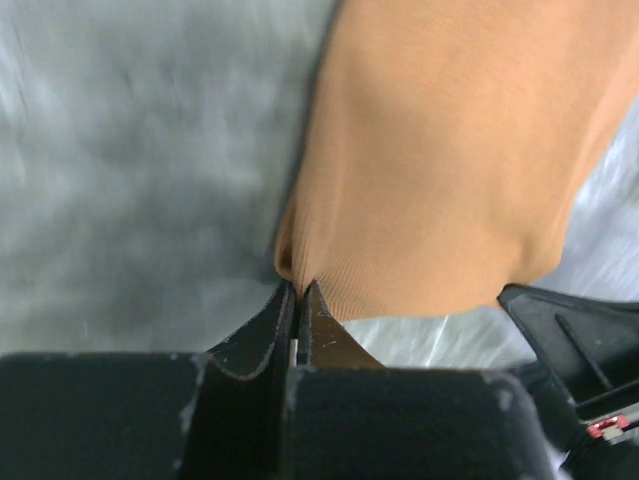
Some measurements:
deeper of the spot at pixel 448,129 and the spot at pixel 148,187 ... the spot at pixel 448,129
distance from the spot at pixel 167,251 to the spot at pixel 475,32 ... 13.5 centimeters
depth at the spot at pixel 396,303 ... 19.6 centimeters
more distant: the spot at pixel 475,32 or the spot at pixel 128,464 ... the spot at pixel 475,32
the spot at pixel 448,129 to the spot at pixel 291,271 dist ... 8.6 centimeters
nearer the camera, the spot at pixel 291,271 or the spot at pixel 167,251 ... the spot at pixel 167,251
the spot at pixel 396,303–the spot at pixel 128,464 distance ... 17.6 centimeters
